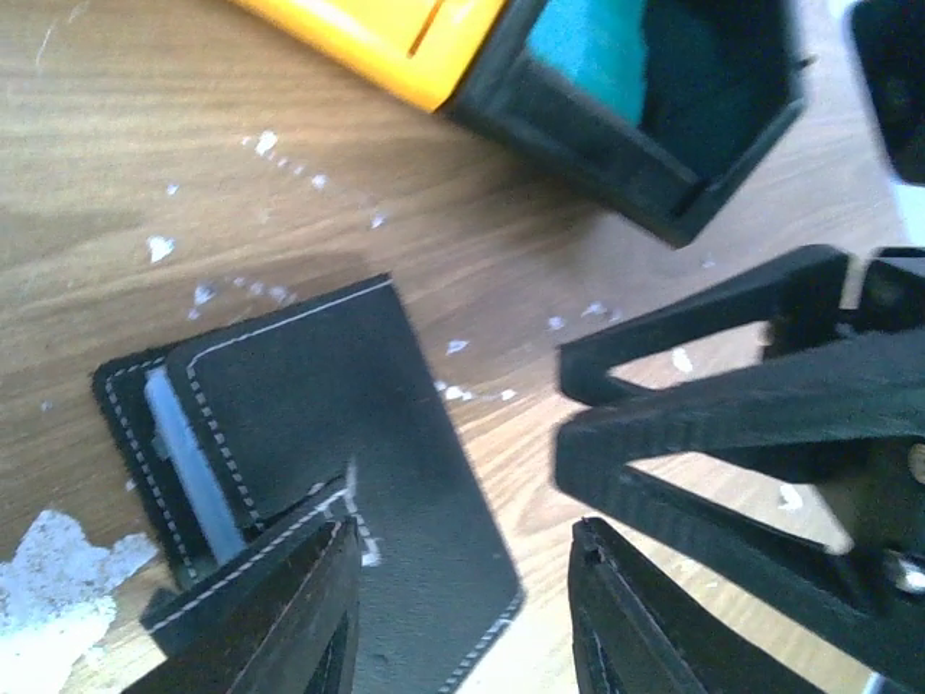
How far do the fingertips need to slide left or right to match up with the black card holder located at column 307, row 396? Roughly 3.7cm to the left for the black card holder located at column 307, row 396.
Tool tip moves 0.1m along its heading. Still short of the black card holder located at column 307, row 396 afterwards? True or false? False.
